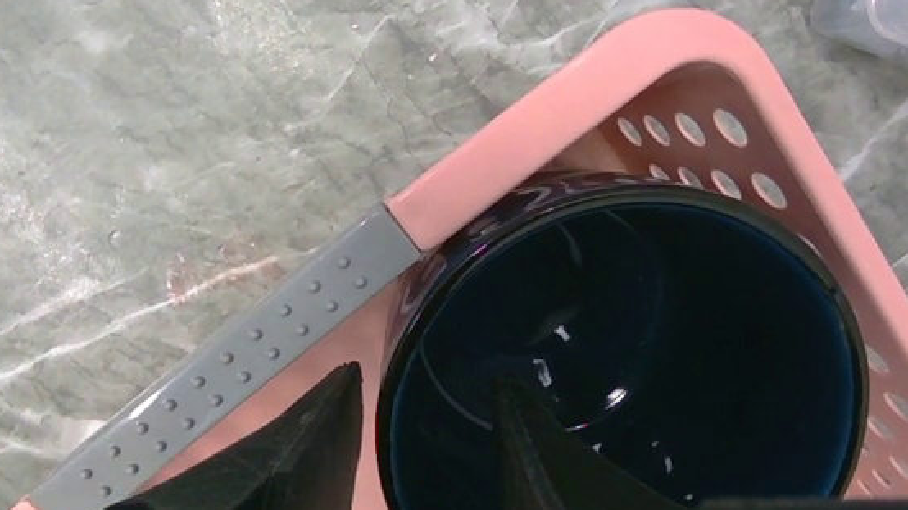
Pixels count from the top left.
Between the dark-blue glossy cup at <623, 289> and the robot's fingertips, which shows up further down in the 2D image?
The robot's fingertips.
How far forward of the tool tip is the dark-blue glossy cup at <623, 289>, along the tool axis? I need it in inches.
~1.7in.
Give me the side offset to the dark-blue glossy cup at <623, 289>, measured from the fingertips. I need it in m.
Right 0.052m.
